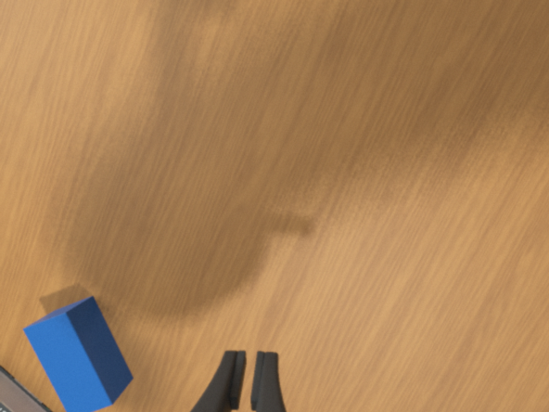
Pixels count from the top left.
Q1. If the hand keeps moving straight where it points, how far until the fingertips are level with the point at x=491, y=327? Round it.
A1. 3 inches

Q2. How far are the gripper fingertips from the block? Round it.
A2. 5 inches

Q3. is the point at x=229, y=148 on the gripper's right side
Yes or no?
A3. no

